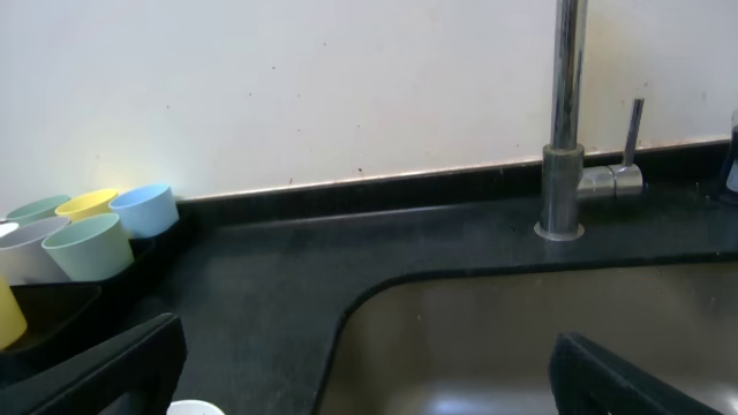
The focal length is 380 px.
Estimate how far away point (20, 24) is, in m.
0.48
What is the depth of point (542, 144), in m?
0.47
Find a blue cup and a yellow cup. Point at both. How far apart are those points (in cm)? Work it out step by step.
Blue cup: pixel (144, 206), depth ≈ 47.7 cm
Yellow cup: pixel (88, 205), depth ≈ 52.6 cm
Gap in the image plane ≈ 10.9 cm
Depth gap = 52.6 - 47.7 = 4.9 cm
Straight-line distance = sqrt(gap in the image plane^2 + depth gap^2) = sqrt(10.9^2 + 4.9^2) = 12.0 cm
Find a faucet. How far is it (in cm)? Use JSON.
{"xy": [572, 183], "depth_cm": 36.8}
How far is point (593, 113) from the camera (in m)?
0.45
